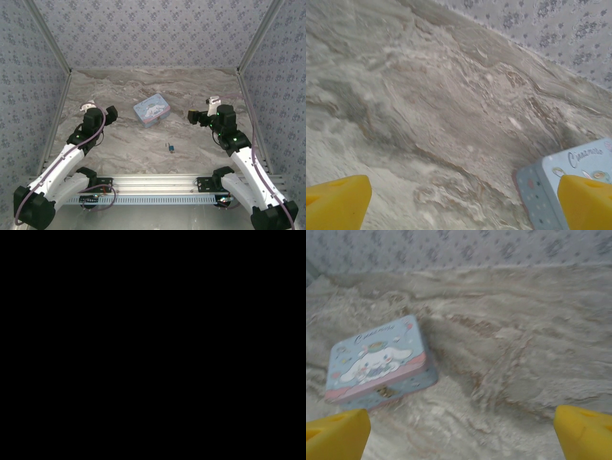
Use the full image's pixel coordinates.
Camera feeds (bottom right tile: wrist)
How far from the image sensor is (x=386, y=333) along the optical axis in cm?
35.2

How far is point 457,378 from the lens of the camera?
0.353 meters

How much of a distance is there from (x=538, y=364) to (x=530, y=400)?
7.0 cm

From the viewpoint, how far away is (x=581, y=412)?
8.0cm

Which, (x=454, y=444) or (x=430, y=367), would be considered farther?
(x=430, y=367)

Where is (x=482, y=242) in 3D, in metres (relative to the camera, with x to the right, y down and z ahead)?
(0.064, -0.283, 0.513)

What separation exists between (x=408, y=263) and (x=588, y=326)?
1.838ft

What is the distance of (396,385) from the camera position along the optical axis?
311 mm

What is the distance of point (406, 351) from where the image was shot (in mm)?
316

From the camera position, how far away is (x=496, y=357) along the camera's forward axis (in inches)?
14.26

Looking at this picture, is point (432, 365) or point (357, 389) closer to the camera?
point (357, 389)

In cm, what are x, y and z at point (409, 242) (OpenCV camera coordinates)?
(-15.3, -31.5, 56.9)

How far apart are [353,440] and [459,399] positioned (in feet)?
0.840

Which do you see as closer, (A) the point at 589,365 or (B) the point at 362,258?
(A) the point at 589,365

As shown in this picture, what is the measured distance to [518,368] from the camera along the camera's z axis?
0.340m

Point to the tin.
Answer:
[378,359]

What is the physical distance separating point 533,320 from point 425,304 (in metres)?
0.275

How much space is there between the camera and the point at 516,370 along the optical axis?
339 mm
